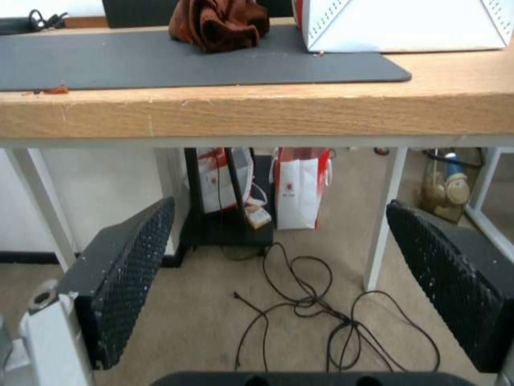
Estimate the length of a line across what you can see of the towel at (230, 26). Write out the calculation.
Actual span ~ 15.5 cm
Edge pixels: (169, 26), (269, 26)
Span in the image = 269 - 169 = 100 px
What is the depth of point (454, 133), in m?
0.179
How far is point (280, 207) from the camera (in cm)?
127.0
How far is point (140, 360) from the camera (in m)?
0.911
